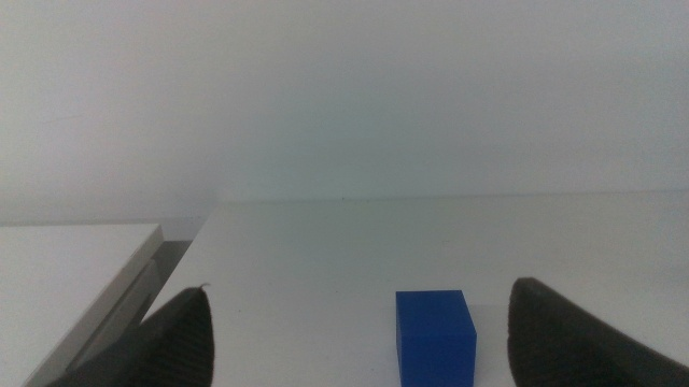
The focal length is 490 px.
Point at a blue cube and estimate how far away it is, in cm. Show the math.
Location: (435, 338)
Edges: (396, 338), (476, 338)
Span in the image = 476 - 396 = 80 px
True span ≈ 5.1 cm
Distance = focal length * true span / span in the image = 490 * 5.1 / 80 = 31.2 cm
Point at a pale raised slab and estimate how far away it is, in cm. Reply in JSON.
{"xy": [65, 273], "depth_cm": 51.6}
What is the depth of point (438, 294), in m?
0.355
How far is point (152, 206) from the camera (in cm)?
66.6
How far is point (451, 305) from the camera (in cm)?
34.2
